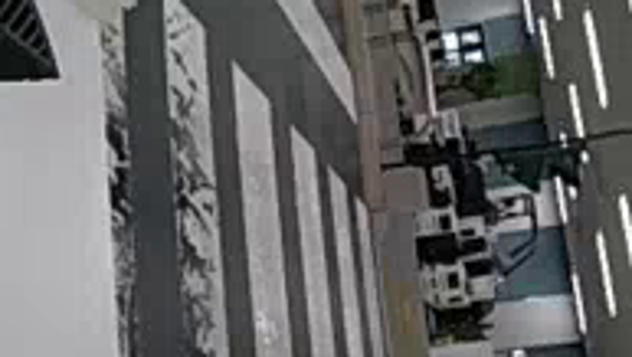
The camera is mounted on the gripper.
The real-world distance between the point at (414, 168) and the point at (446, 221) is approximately 2.55m.
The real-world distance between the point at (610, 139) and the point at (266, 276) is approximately 6.65m.
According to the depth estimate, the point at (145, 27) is 2.67m from the camera.
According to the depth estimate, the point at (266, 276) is 3.50m from the camera.
